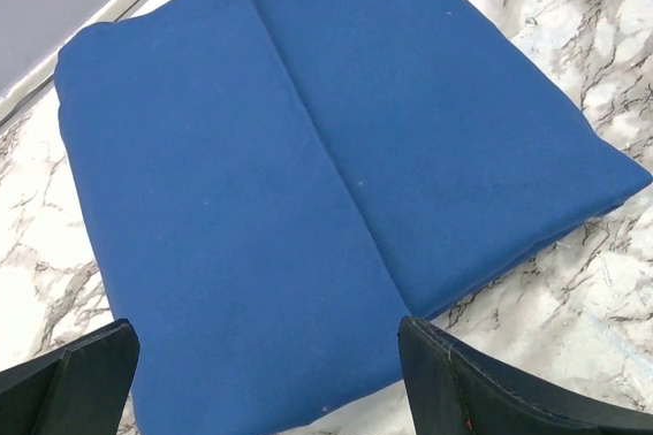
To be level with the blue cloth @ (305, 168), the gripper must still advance 11.8 centimeters.
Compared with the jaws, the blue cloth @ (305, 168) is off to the right.
